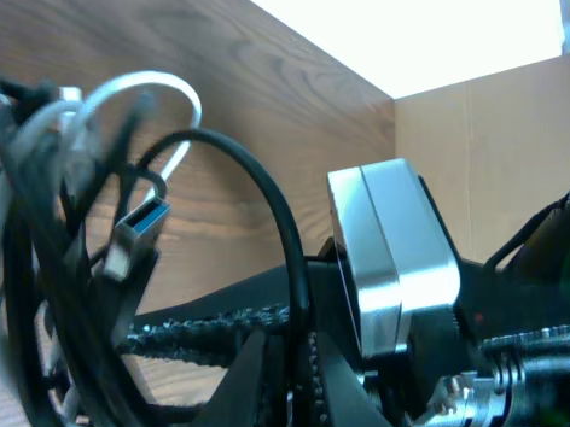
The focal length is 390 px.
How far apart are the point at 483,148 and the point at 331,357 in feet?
2.922

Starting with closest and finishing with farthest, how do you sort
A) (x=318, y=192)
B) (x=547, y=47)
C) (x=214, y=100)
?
(x=214, y=100) < (x=318, y=192) < (x=547, y=47)

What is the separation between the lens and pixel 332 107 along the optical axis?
748 millimetres

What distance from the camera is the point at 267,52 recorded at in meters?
0.602

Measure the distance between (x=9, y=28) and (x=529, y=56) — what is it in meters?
0.863

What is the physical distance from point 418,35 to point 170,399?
684mm

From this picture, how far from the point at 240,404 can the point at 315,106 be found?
68.0cm

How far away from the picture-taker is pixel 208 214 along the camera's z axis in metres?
0.493

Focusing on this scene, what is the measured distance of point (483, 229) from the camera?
83.7cm

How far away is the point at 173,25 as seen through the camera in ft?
1.534

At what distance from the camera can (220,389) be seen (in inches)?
2.63

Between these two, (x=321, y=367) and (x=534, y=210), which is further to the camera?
(x=534, y=210)

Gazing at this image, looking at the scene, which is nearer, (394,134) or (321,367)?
(321,367)

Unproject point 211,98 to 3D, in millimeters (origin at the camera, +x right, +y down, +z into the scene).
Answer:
(-94, -149, 510)

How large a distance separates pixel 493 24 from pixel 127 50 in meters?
0.594

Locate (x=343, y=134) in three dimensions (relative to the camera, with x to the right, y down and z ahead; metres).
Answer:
(0.116, -0.157, 0.776)

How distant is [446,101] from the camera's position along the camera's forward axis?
90.2 cm

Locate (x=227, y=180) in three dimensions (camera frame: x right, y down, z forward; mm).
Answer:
(-76, -44, 523)

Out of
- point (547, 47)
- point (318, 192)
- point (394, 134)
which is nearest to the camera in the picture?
point (318, 192)

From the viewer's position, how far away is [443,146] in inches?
35.41

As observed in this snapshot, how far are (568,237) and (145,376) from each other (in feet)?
1.331

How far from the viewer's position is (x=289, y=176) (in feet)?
2.064

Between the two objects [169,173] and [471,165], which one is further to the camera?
[471,165]
